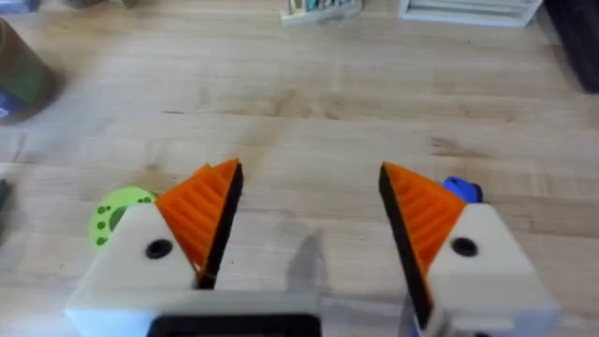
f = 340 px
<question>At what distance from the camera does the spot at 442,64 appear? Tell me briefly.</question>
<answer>Seen from the camera, the spot at 442,64 lies at a depth of 19.3 in.</answer>
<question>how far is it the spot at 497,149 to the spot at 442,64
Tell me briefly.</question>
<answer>The Euclidean distance from the spot at 497,149 to the spot at 442,64 measures 5.6 in.</answer>
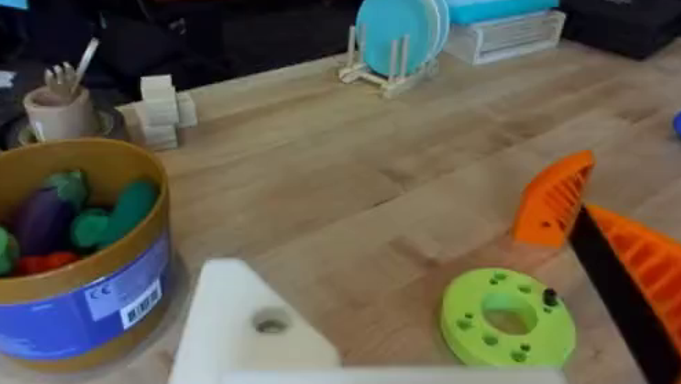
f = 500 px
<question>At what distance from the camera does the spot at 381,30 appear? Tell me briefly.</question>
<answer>Seen from the camera, the spot at 381,30 lies at a depth of 25.8 in.</answer>
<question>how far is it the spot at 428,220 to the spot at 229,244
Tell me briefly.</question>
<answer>The Euclidean distance from the spot at 428,220 to the spot at 229,244 measures 6.9 in.</answer>
